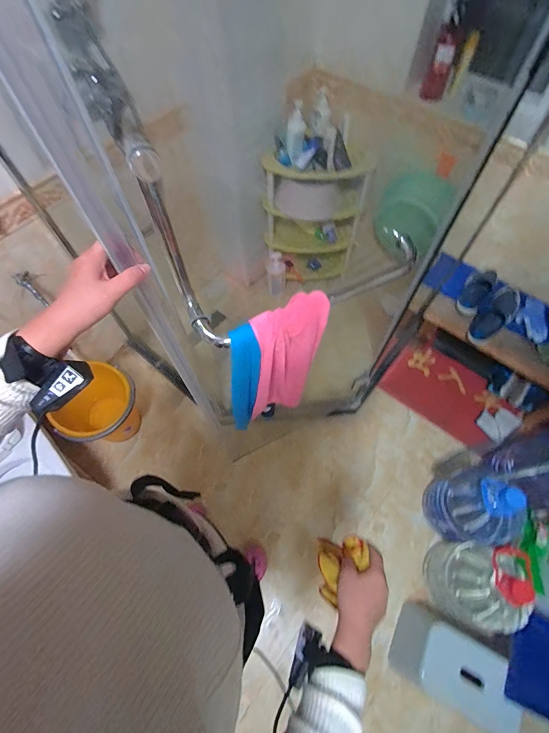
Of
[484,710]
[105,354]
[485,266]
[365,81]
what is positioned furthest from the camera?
[105,354]

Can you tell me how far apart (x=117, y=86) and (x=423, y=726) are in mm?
2211

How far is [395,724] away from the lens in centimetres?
110.3

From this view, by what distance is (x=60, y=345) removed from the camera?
1.225 feet

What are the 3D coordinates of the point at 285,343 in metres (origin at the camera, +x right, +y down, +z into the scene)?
(0.020, -0.040, 0.598)

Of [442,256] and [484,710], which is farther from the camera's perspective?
[442,256]

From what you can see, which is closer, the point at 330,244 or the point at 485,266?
the point at 485,266

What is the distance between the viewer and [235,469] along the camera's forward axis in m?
1.403

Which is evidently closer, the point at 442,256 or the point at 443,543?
the point at 443,543

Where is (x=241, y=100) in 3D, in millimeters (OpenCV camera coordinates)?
(-130, -1046, 1317)

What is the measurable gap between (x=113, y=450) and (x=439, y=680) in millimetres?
1433

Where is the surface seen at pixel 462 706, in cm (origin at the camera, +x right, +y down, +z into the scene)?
(57.6, 103.9, 102.5)

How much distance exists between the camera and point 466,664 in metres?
1.008

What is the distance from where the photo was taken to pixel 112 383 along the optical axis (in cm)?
127.5

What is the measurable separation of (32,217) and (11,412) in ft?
3.082

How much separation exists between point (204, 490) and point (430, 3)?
1.878m

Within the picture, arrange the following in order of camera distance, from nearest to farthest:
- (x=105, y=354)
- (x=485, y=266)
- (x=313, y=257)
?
(x=485, y=266), (x=105, y=354), (x=313, y=257)

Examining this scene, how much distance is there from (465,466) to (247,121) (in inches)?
66.97

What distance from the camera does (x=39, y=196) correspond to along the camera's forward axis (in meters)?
1.012

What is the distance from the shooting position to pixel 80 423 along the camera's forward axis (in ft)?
4.089

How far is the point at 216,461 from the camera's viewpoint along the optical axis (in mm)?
1435

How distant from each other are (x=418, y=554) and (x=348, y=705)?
1068 mm

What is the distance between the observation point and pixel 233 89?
128.1 cm
